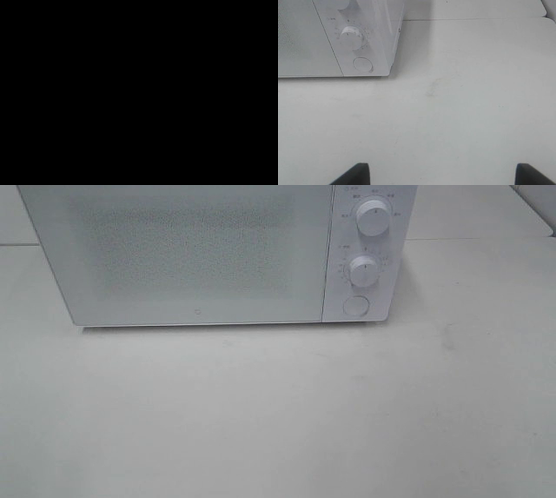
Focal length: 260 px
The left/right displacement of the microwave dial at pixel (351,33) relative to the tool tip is 5.7 inches left.
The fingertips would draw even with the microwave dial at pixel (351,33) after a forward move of 13.8 inches.
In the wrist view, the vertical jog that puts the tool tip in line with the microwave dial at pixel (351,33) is 1.7 inches up.
